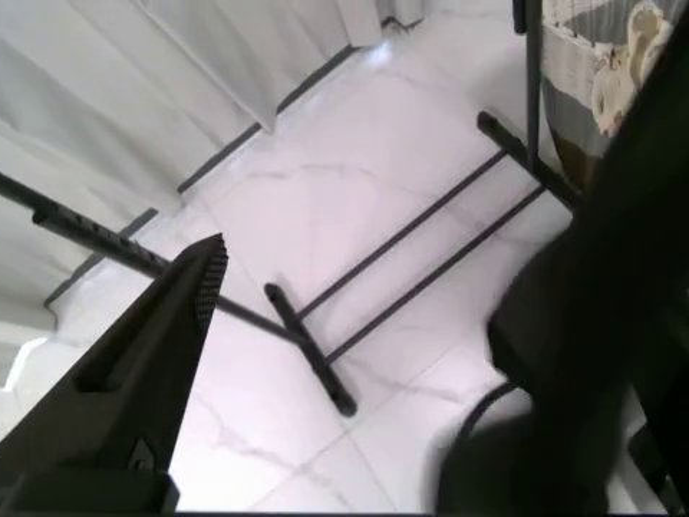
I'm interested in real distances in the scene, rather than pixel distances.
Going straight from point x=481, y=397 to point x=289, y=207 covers 73 cm.
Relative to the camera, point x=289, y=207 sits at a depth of 135 cm.
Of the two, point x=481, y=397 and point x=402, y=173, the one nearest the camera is point x=481, y=397.
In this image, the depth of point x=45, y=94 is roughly 111 cm.
